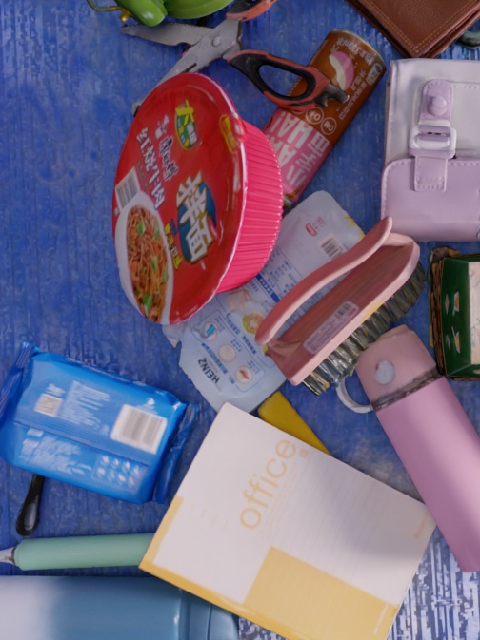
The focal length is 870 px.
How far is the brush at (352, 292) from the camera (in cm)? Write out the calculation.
Edges: (274, 362), (418, 245)
Physical size parallel to the image plane ~ 14.5 cm
Size in the image = sqrt((418 - 274)**2 + (362 - 245)**2) = 186 px
Depth = focal length * physical size / size in the image = 870 * 14.5 / 186 = 67.8 cm
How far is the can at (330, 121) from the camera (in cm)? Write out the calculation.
Edges: (382, 57), (284, 203)
Physical size parallel to the image plane ~ 14.6 cm
Size in the image = sqrt((382 - 284)**2 + (203 - 57)**2) = 176 px
Depth = focal length * physical size / size in the image = 870 * 14.6 / 176 = 72.2 cm
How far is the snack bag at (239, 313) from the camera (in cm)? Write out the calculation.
Edges: (194, 386), (361, 229)
Physical size parallel to the image plane ~ 19.2 cm
Size in the image = sqrt((361 - 194)**2 + (386 - 229)**2) = 229 px
Depth = focal length * physical size / size in the image = 870 * 19.2 / 229 = 72.9 cm
